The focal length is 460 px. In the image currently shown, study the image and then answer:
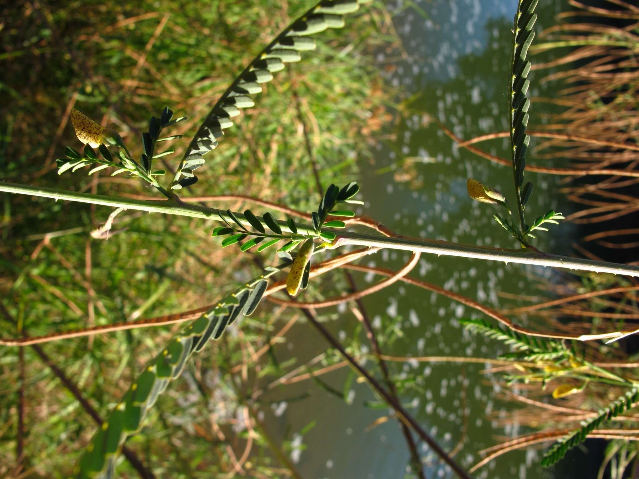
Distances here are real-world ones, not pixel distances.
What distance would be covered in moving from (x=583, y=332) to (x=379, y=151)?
813 mm

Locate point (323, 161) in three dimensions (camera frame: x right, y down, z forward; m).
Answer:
(0.01, -0.20, 1.17)

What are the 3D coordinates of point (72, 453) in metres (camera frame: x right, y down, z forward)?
(-0.44, 0.39, 0.83)

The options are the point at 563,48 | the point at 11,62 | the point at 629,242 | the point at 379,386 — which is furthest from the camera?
the point at 563,48

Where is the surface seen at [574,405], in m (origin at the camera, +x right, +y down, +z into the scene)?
(0.52, 0.34, 0.94)

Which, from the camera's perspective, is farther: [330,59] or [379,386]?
[330,59]

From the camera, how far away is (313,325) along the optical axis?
475 millimetres

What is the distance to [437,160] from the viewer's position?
1.55m

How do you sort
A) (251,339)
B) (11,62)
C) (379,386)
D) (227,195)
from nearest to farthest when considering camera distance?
1. (227,195)
2. (379,386)
3. (11,62)
4. (251,339)

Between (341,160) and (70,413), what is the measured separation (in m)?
0.90

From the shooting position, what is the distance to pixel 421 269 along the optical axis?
1.51 m

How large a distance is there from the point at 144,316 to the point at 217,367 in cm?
18

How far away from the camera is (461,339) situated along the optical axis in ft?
4.76

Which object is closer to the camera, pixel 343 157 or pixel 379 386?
pixel 379 386

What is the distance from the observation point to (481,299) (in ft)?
4.75

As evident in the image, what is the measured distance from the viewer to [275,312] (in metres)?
1.13

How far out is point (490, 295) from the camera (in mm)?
1467

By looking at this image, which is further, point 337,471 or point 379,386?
point 337,471

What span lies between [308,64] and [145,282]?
551mm

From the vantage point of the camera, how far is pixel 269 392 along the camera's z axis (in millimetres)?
1435

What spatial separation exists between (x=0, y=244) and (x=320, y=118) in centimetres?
67

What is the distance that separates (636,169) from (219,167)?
3.48 ft

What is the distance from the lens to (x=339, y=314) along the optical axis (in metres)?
1.24
